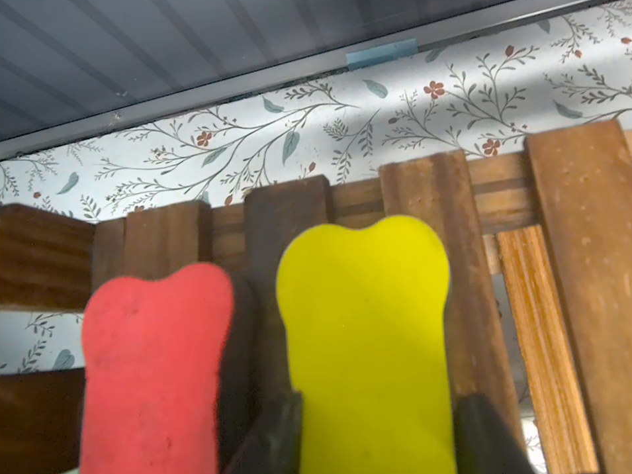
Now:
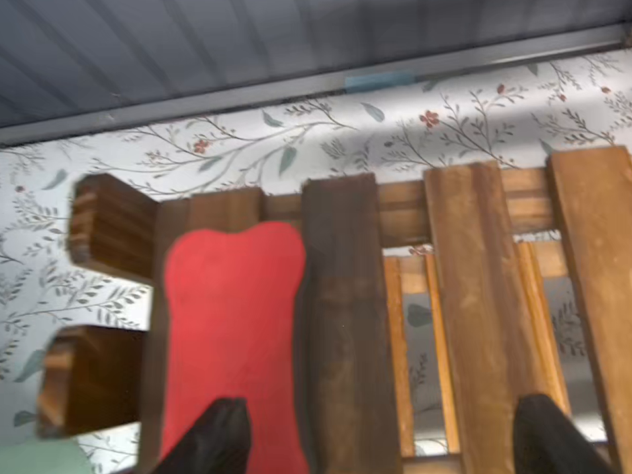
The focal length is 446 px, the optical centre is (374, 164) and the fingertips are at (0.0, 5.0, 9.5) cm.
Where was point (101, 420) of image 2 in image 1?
out of view
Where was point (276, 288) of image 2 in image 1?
[200, 341]
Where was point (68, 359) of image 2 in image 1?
out of view
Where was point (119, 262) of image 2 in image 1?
[41, 300]
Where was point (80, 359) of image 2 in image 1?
out of view
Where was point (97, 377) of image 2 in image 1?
[15, 431]
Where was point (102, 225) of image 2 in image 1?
[10, 263]
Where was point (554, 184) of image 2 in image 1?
[532, 173]
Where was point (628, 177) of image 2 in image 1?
[621, 157]
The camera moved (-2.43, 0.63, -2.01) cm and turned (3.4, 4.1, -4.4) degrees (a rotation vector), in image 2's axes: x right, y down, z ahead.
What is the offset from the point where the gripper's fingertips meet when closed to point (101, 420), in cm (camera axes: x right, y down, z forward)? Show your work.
Same point in image 1: out of view, so can't triangulate
Depth ≈ 11.2 cm
Right of the camera ≈ -6.9 cm
Down from the camera ≈ 6.0 cm
From the fingertips = (right, down, depth) - fingertips = (-6.9, 6.0, 11.2) - (0.0, 5.0, 9.5) = (-6.9, 1.0, 1.7) cm
Between the fingers? no
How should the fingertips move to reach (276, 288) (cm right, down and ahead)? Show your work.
Same point in image 1: (200, 341)
Lens distortion: small
Corrected for the turn = (200, 341) rotated by (-3.4, -4.1, 4.4) degrees = (142, 363)
Parallax in x = 142 - 276 = -134 px
Pixels from centre = 142 - 374 = -232 px
Depth = (focal length × move right - pixels from centre × move ahead) / parallax = (446 × (-2.43) - (-232) × (-2.01)) / (-134) = (-1083.78 - 466.32) / (-134) = -1550.1 / (-134) = 11.6 cm
Right of the camera ≈ -2.5 cm
Down from the camera ≈ 3.0 cm
From the fingertips = (right, down, depth) - fingertips = (-2.5, 3.0, 11.6) - (0.0, 5.0, 9.5) = (-2.5, -2.0, 2.1) cm
Between the fingers? no
